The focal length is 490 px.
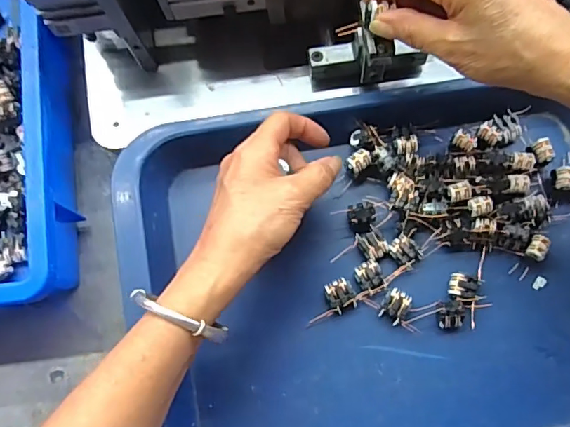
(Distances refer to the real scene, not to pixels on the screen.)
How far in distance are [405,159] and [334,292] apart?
0.120m

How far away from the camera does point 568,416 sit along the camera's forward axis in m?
0.323

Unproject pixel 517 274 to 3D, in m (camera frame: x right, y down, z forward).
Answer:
(0.182, 0.048, 0.357)

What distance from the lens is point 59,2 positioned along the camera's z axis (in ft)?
1.141

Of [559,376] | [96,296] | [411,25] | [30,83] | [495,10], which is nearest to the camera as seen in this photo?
[495,10]

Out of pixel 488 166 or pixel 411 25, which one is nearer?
pixel 411 25

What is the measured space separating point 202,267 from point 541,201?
0.258 metres

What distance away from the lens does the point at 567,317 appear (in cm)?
34.7

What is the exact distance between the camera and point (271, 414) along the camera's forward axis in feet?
1.144

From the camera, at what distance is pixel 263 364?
35.6cm

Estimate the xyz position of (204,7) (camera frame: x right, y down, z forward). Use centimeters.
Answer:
(-5.3, -14.4, 37.0)

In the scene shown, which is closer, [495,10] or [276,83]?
[495,10]

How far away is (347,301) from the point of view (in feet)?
1.156

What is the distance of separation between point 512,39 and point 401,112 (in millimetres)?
134

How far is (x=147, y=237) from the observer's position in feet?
1.186

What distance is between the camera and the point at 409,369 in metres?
0.346

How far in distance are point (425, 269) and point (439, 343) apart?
0.057m

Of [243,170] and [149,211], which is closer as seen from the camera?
[243,170]

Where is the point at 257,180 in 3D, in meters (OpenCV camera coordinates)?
(-0.014, -0.019, 0.307)

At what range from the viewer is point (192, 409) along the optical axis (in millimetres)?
354

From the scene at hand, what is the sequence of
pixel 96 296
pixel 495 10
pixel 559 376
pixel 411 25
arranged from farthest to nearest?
pixel 96 296 → pixel 559 376 → pixel 411 25 → pixel 495 10

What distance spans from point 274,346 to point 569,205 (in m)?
0.258

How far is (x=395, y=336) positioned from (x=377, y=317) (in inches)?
0.79
